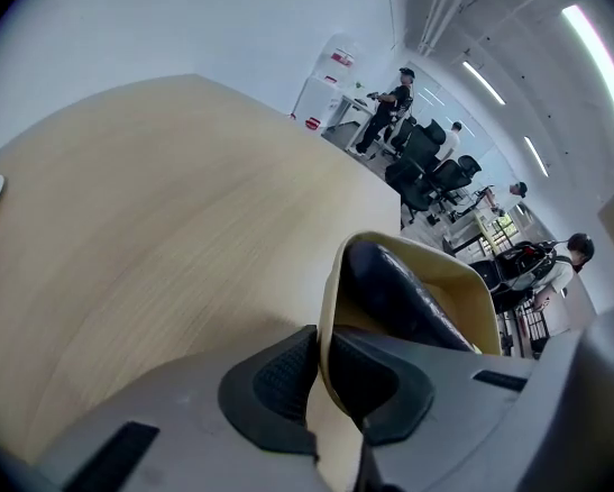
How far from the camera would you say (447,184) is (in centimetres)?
151.2

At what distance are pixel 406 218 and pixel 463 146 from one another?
3.373 meters

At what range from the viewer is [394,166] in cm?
149.1

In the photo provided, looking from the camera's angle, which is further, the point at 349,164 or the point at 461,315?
the point at 349,164

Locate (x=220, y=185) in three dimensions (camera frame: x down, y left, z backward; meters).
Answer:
(-0.089, 0.129, -0.232)

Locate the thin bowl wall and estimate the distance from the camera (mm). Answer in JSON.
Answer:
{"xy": [460, 283], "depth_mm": 138}

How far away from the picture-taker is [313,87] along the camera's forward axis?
113.3 centimetres

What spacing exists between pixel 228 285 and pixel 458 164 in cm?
220.1

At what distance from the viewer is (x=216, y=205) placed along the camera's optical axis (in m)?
0.213

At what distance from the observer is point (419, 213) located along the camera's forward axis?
2.444m

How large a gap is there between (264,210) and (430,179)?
6.971 feet

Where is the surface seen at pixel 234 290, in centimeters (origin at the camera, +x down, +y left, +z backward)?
(4.7, 7.8, -17.1)

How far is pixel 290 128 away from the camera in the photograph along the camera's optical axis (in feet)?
1.431

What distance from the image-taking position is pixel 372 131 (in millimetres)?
2214

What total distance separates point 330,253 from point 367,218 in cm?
15.1

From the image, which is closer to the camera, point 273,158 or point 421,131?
point 273,158

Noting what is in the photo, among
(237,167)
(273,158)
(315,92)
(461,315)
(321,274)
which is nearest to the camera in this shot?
(461,315)

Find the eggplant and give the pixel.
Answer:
[397, 288]

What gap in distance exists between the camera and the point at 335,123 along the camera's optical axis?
2.611 metres
